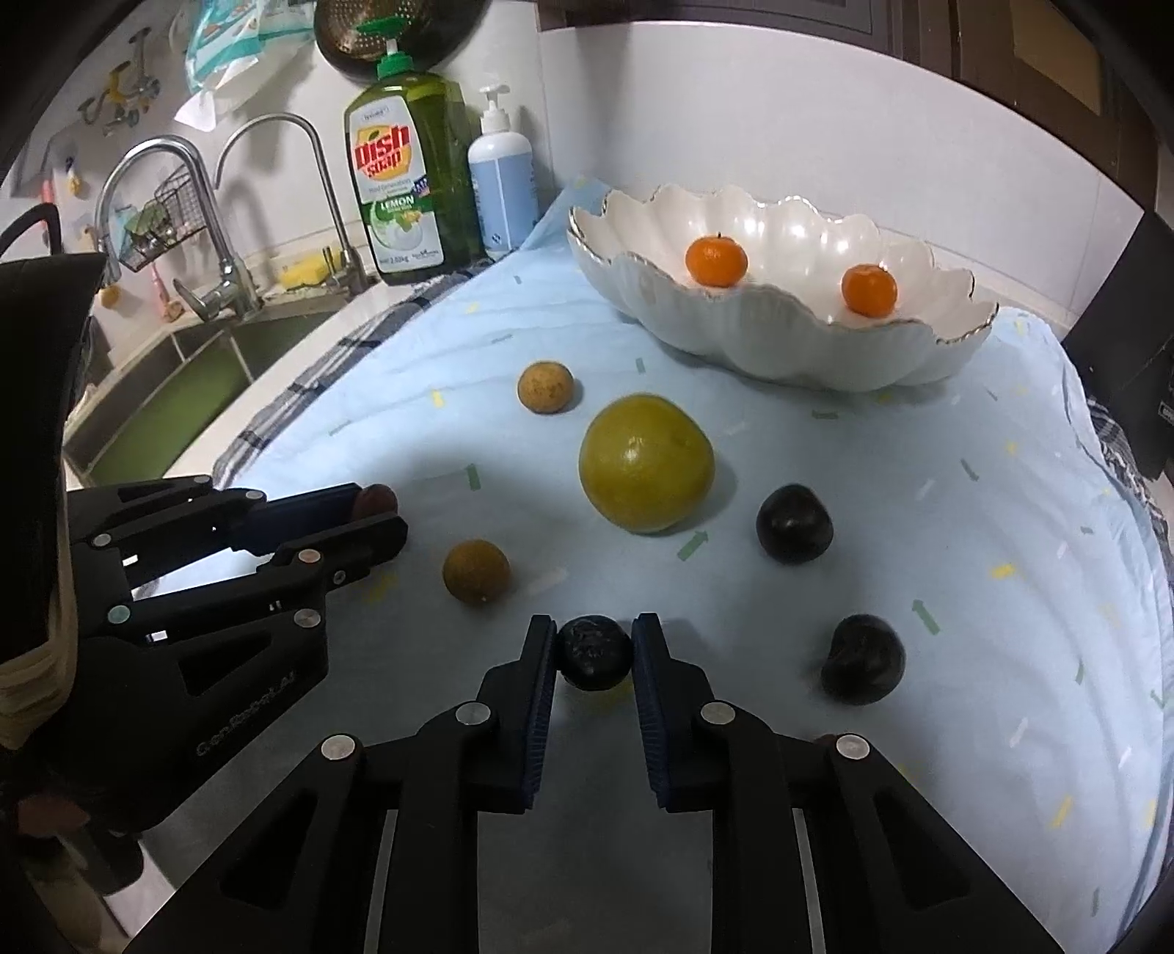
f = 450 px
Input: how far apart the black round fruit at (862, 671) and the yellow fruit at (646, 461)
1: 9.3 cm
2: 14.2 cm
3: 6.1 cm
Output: 1: 9.3 cm
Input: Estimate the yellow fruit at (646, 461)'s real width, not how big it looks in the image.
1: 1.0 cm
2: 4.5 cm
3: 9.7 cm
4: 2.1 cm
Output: 2: 4.5 cm
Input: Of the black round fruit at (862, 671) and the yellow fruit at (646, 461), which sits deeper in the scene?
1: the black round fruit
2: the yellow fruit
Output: 2: the yellow fruit
